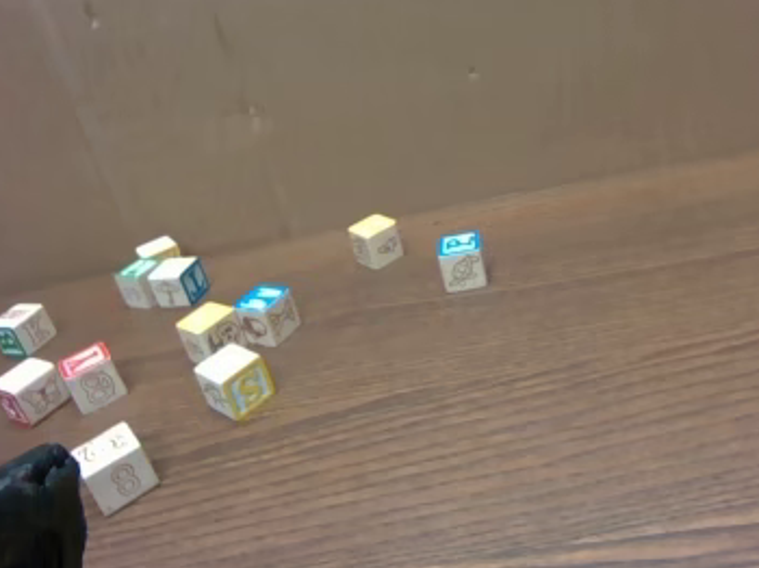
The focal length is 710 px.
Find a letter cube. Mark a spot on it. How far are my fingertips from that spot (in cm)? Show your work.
Where the fingertips would meet: pixel (450, 485), depth ≈ 9.5 cm
Letter cube: pixel (89, 369), depth ≈ 45.1 cm
Ahead = object depth − fingertip depth = 45.1 − 9.5 = 35.6 cm
Right of the fingertips ≈ -23.3 cm
Down from the fingertips ≈ 5.7 cm
Total distance = √(ahead² + right² + down²) = √(35.6² + (-23.3)² + 5.7²) = 42.9 cm
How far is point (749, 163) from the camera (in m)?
0.58
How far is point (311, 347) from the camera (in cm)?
47.1
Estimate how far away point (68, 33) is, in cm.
56.8
